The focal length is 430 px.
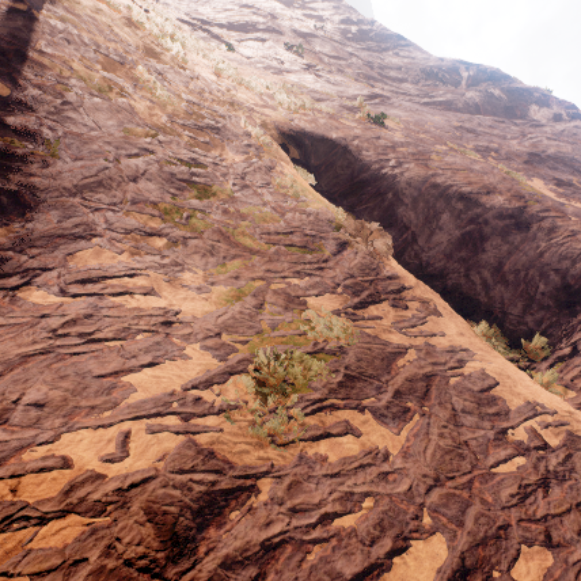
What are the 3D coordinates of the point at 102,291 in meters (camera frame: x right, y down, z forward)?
(-2.25, 0.05, 5.57)

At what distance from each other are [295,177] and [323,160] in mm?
2290

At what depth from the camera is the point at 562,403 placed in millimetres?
5899

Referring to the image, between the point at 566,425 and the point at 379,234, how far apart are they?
460cm

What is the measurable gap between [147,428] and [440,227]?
31.3ft

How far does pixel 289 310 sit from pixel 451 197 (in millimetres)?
7203

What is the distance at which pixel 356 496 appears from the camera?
3918mm

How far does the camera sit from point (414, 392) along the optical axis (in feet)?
17.8

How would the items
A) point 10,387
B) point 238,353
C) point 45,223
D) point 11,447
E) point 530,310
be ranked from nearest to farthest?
point 11,447, point 10,387, point 238,353, point 45,223, point 530,310

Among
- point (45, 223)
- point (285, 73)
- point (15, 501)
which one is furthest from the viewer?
point (285, 73)

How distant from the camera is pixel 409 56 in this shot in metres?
38.3

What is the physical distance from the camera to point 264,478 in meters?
3.85

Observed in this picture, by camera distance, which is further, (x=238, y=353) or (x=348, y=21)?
(x=348, y=21)

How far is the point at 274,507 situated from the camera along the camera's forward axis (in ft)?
11.9

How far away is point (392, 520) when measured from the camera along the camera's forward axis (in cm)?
378

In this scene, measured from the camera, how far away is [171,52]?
11105 mm

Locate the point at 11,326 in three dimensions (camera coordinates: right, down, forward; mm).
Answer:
(-2915, 416, 4891)

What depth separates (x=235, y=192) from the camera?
858 cm

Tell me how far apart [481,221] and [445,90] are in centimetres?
2689

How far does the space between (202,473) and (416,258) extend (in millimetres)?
8720

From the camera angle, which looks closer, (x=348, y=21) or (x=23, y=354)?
(x=23, y=354)

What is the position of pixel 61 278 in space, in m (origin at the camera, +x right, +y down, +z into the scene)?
(-2.71, -0.10, 5.57)

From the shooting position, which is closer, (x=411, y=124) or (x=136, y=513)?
(x=136, y=513)
